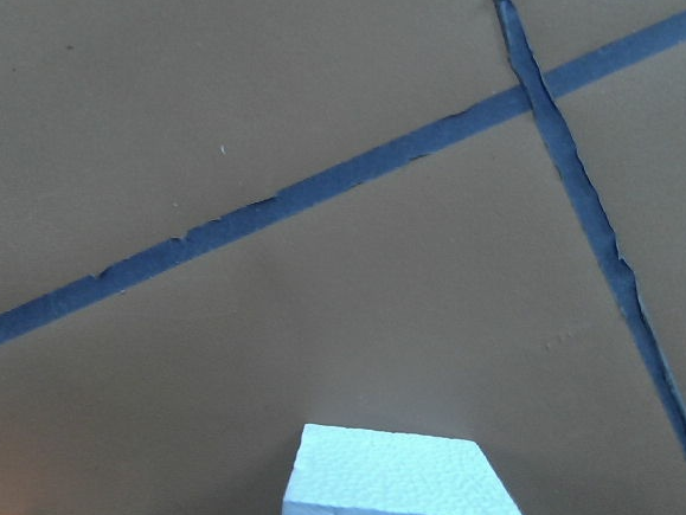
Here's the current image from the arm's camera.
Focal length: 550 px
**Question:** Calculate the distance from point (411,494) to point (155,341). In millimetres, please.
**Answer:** About 103 millimetres

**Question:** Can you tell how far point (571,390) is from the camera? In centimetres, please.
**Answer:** About 19.2 centimetres

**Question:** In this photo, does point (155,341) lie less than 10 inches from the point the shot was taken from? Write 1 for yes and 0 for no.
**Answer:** 1

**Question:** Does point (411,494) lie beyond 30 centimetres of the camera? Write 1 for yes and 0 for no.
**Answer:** 0

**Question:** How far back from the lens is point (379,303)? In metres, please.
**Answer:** About 0.193 metres

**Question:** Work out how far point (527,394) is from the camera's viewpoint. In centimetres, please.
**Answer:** About 19.2 centimetres

